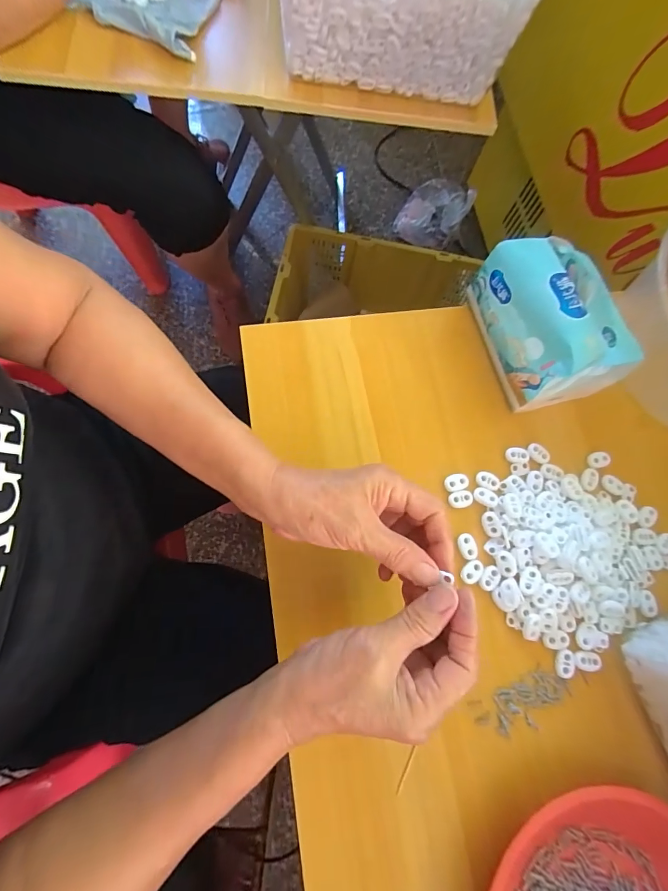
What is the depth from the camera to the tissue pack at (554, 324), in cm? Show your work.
Edges: (513, 238), (577, 399)
True span across the view ≈ 15.9 cm
Apparent span = √((577 - 513)² + (399 - 238)²) = 173 px
Focal length ≈ 380 px
Depth = focal length · true span / apparent span = 380 · 15.9 / 173 = 34.9 cm
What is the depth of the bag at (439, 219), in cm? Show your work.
Edges: (449, 180), (415, 246)
True span across the view ≈ 20.1 cm
Apparent span = √((449 - 415)² + (246 - 180)²) = 74 px
Depth = focal length · true span / apparent span = 380 · 20.1 / 74 = 103.2 cm
